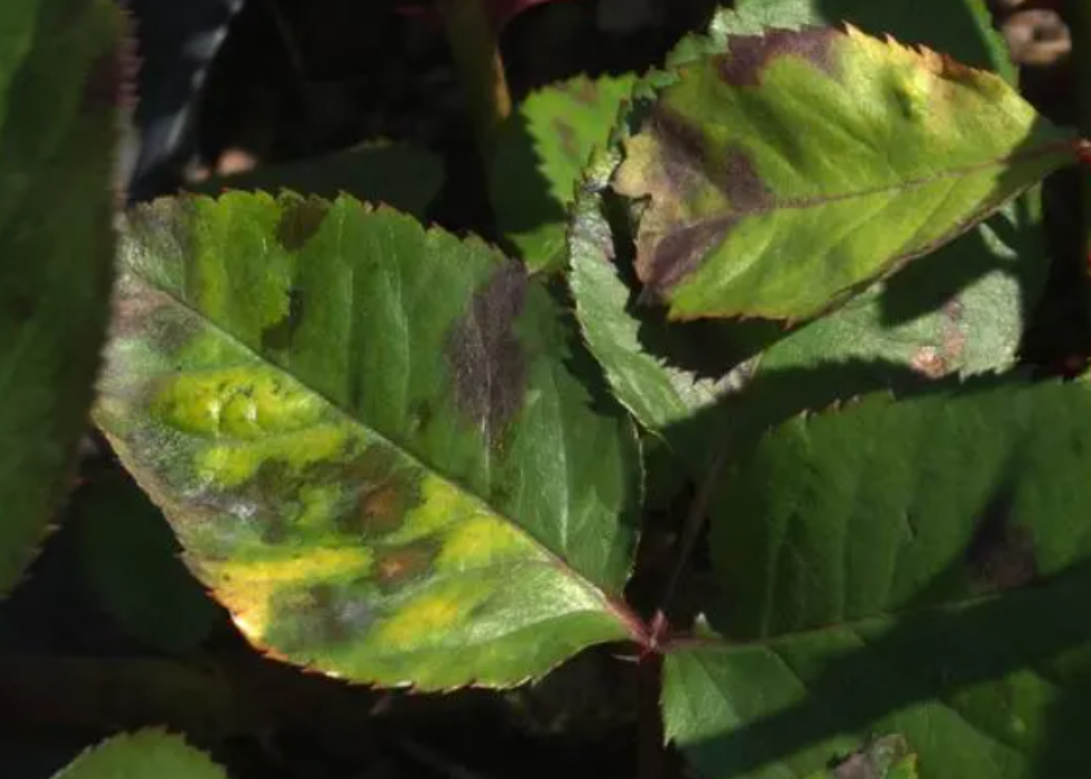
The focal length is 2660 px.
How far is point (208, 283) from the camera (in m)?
0.207
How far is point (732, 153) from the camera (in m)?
0.214
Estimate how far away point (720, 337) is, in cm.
21.9
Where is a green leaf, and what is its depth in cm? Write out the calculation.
Location: (369, 437)
Edges: (131, 242), (621, 638)
Span in pixels = sqrt((621 - 131)^2 + (638 - 242)^2) = 630 px
True span: about 4.9 cm
Depth = focal length * true span / span in pixels = 2660 * 4.9 / 630 = 20.7 cm
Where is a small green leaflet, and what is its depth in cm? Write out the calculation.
Location: (802, 186)
Edges: (643, 212), (1066, 132)
Span in pixels = sqrt((1066 - 643)^2 + (212 - 132)^2) = 430 px
True span: about 3.4 cm
Depth = focal length * true span / span in pixels = 2660 * 3.4 / 430 = 21.0 cm
